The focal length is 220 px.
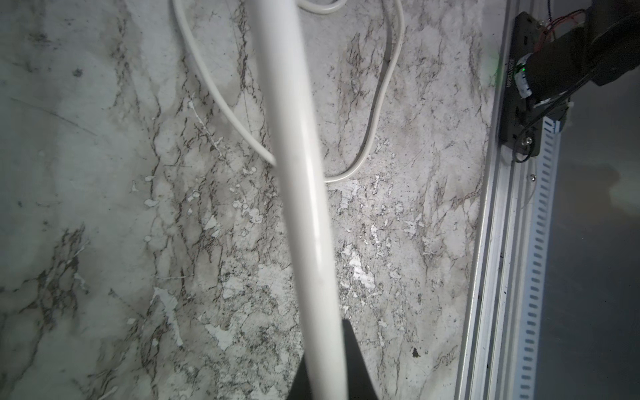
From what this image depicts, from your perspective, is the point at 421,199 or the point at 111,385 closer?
the point at 111,385

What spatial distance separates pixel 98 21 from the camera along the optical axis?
17.6cm

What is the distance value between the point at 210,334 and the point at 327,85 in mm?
244

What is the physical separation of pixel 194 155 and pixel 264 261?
10.5 cm

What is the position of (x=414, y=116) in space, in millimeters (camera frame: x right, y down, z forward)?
(104, -98, 268)

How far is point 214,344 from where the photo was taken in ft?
0.608

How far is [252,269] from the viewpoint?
0.199 m

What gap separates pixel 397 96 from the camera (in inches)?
10.33

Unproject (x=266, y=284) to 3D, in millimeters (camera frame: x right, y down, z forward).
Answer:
(-55, 68, 202)

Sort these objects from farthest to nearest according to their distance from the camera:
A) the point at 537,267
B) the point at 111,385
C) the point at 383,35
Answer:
the point at 537,267, the point at 383,35, the point at 111,385

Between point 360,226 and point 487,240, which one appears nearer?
point 360,226

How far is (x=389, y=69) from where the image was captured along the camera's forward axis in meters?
0.251

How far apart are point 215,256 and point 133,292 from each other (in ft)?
0.199

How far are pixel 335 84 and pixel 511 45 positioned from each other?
297mm

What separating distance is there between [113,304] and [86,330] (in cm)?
2.1

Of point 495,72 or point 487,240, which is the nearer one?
point 487,240

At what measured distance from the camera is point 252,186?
0.669ft

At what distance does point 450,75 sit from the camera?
29.1cm

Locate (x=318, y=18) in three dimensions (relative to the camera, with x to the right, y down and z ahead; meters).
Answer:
(-0.009, -0.184, 0.237)

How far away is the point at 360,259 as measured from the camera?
23.2 centimetres

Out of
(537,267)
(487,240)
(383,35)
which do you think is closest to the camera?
(383,35)

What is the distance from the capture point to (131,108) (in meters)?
0.179

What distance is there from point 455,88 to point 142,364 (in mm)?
418
